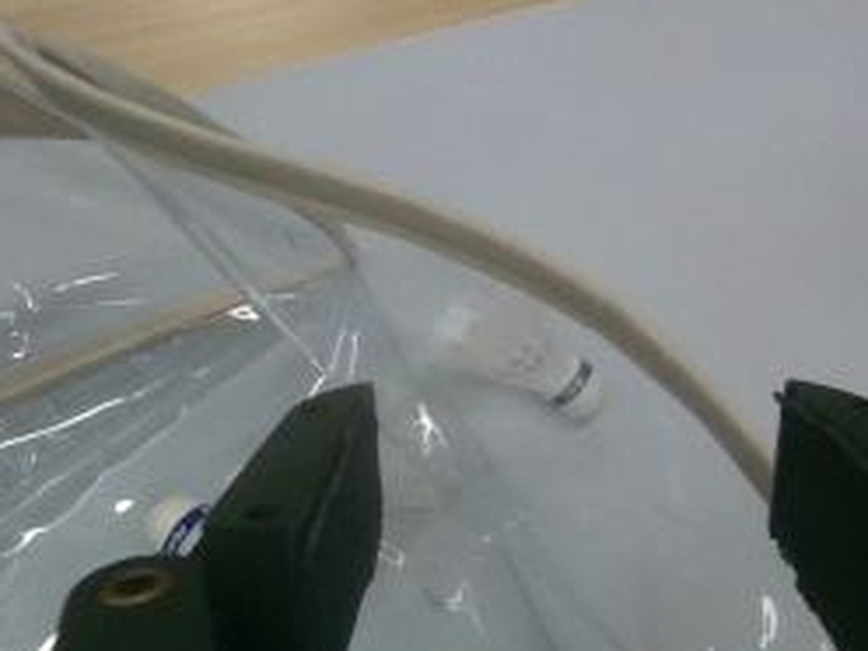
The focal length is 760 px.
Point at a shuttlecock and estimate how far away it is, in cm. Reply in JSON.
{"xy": [495, 344], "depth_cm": 35.9}
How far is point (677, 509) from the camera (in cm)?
35.7
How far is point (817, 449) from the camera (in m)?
0.088
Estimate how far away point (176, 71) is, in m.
0.381
